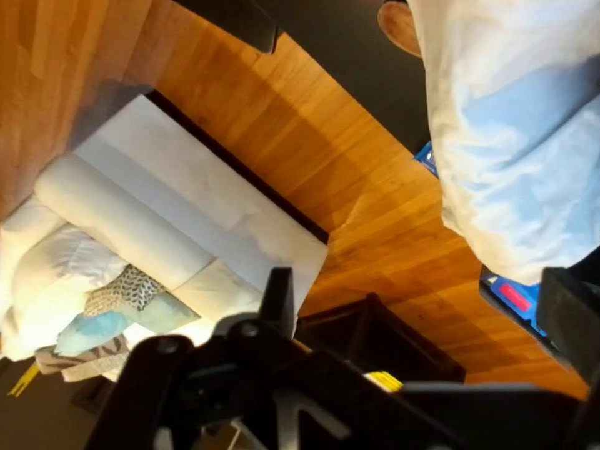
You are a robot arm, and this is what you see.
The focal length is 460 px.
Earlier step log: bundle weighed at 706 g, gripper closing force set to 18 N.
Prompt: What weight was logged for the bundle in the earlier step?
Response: The bundle was logged at 706 g.

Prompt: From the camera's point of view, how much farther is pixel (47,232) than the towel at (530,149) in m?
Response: 1.37

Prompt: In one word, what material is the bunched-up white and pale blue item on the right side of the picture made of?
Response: Fabric

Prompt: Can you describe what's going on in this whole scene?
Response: The camera looks over a warm-toned wooden surface, with dark gripper parts in the foreground along the bottom. On the left is a white, flat-sided item with rolled and bunched cloths in white, pale blue and a dark-and-light pattern beside it. On the right is a bundle of white and pale blue fabric, with some blue and red items partly hidden near it.

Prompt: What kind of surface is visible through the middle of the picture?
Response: Orange-brown wood planks

